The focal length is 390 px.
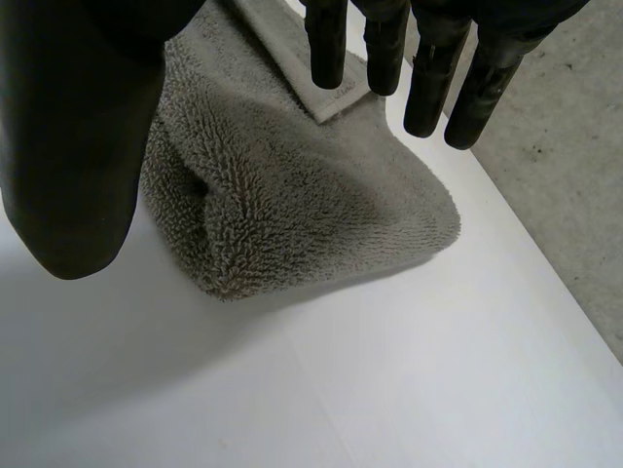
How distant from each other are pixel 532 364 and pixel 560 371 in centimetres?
6.1

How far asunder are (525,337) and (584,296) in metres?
0.255

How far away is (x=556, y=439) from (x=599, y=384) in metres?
0.184

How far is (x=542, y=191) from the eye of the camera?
0.569 metres

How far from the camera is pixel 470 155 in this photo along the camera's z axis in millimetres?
602

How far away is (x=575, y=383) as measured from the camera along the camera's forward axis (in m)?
0.406

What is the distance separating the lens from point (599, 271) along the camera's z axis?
54.2 centimetres

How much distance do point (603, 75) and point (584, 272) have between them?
0.271 m

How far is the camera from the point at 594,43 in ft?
1.659

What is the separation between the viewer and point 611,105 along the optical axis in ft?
1.655

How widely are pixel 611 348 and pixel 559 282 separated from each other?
0.117 meters

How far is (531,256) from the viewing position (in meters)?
0.533

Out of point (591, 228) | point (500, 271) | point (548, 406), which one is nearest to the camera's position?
point (548, 406)

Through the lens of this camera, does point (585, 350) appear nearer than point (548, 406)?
No

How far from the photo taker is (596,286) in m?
0.547

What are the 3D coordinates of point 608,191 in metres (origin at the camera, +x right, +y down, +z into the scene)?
(0.413, -0.054, 0.521)

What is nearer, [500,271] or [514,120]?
[500,271]

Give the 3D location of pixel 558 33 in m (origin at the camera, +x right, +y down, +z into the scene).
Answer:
(0.347, -0.273, 0.527)

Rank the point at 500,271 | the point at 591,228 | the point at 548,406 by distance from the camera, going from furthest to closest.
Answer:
the point at 591,228
the point at 500,271
the point at 548,406

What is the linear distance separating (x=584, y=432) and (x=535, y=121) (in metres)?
0.411

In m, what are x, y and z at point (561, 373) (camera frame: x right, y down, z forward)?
(0.264, 0.149, 0.396)

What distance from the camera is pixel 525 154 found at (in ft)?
1.888
